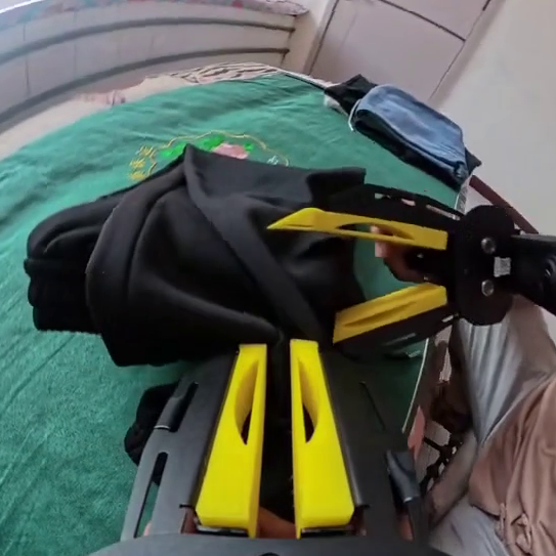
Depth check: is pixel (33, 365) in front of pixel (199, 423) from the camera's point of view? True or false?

False

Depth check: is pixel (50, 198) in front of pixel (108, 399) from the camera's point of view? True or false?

False

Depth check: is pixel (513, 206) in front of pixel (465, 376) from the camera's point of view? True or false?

False

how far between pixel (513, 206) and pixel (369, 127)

I'd say 269 cm.

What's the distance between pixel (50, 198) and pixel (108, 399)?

Around 40 cm.

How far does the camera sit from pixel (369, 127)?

It's about 94 cm away.

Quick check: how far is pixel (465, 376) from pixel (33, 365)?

roughly 76 cm

